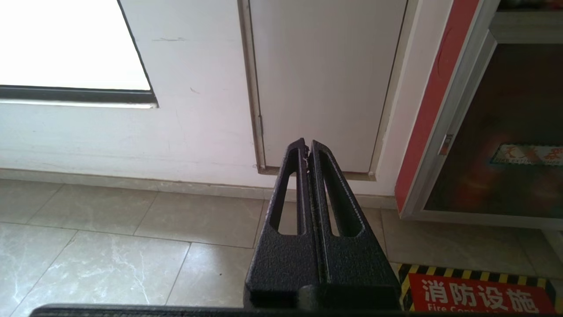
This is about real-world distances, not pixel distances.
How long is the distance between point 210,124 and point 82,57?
0.606m

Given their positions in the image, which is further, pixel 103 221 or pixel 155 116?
pixel 103 221

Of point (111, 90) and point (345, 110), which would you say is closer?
point (345, 110)

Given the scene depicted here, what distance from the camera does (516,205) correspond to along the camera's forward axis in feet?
3.627

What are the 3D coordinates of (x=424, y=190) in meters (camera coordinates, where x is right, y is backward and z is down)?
(0.546, -1.108, 0.113)

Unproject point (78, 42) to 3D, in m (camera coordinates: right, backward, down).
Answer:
(-0.847, -1.177, -0.489)

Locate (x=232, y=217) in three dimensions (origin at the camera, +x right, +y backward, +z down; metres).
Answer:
(-0.262, -1.468, 0.286)

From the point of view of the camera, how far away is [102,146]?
1461mm

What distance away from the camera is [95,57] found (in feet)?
3.968

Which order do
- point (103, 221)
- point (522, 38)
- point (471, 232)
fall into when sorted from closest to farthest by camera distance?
point (522, 38)
point (471, 232)
point (103, 221)

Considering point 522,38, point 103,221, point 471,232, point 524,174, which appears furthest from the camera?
point 103,221

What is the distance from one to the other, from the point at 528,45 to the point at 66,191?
2.144 metres

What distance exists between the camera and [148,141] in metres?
1.390

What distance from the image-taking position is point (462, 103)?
0.858 metres

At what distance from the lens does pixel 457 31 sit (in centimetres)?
80.8

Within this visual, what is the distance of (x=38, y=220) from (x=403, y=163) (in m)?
1.853

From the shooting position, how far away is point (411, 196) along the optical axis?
1.142 m

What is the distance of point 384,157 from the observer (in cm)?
126.9

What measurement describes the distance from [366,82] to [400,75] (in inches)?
4.70

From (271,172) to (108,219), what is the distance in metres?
0.885

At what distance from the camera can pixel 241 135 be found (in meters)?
1.290

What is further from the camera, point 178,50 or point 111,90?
point 111,90

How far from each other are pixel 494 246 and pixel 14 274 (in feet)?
7.089
